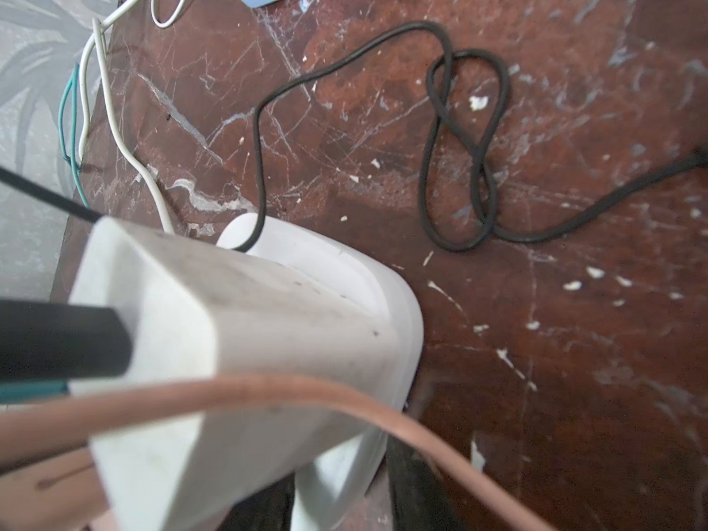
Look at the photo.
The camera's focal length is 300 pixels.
[request] quick check: the point at [430, 94] or the point at [622, 207] closer to cam?
[reply] point at [622, 207]
[request] Looking at this photo, what's the depth of the point at [366, 500], in metres?
[reply] 0.112
[request] Which has more distance from the camera: the point at [42, 245] or the point at [476, 67]?
[reply] point at [42, 245]
[request] What's the distance to the point at [568, 27] from the camera position, in metres?
[reply] 0.098
[request] Where along the depth axis is the point at [577, 42], counting from the camera, in metres?
[reply] 0.096
